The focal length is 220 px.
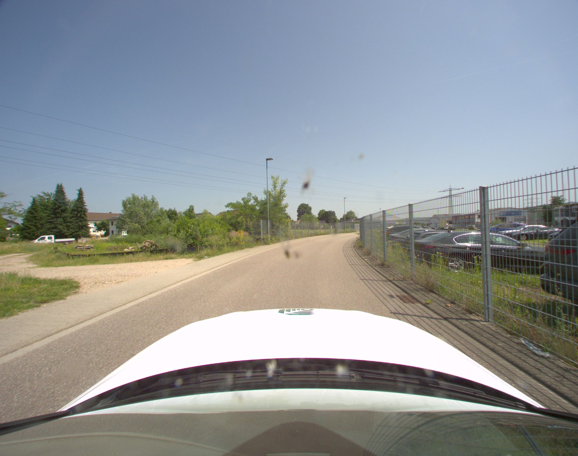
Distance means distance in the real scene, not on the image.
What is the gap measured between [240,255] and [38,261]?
1477cm

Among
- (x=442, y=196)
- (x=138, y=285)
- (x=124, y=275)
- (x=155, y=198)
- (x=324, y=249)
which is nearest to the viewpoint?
(x=442, y=196)

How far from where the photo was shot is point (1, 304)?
4042 mm

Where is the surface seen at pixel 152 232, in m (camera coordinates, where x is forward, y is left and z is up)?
(33.45, 21.70, -0.88)

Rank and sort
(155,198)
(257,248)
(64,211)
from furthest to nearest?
(64,211) → (155,198) → (257,248)

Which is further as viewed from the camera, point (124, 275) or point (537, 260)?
point (124, 275)

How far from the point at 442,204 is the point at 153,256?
12.2 meters

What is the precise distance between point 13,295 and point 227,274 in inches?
177

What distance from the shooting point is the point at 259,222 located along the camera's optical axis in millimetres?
19306

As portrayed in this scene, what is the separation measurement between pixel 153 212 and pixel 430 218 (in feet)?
151

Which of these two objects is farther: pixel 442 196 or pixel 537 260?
pixel 442 196

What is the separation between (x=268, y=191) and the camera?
23.6 meters

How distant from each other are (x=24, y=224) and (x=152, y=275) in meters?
63.5

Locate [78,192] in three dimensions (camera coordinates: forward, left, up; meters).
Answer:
(51.60, 51.11, 8.13)

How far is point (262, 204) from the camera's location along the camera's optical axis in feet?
66.1

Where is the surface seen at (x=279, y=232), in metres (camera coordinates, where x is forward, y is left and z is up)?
(23.62, 1.53, -0.59)

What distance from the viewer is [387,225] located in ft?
26.0

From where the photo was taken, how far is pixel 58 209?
48.0 metres

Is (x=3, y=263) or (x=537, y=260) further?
(x=3, y=263)

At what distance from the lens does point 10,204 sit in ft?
156

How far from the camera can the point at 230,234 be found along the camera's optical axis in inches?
727

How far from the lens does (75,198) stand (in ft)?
168

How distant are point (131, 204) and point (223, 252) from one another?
118 ft
